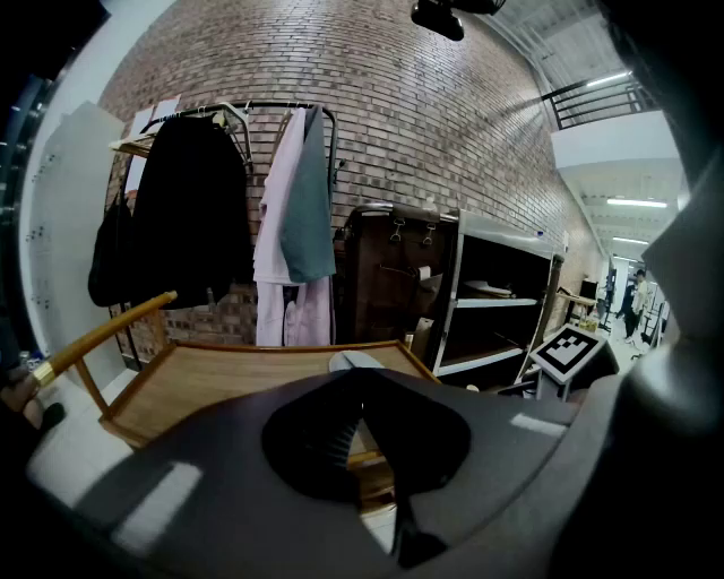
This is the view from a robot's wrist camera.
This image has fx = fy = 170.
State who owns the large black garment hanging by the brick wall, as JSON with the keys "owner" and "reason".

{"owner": null, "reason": "The photo can't show who owns the garment."}

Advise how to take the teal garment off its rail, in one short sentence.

Lift it by its hanger so it comes clear of the rail without snagging the clothes beside it.

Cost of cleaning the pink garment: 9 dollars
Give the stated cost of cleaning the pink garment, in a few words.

9 dollars

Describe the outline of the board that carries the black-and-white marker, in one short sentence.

The board is flat and four-sided, roughly square.

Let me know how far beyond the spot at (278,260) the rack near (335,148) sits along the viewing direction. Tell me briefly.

Roughly 7.1 in farther from the camera.

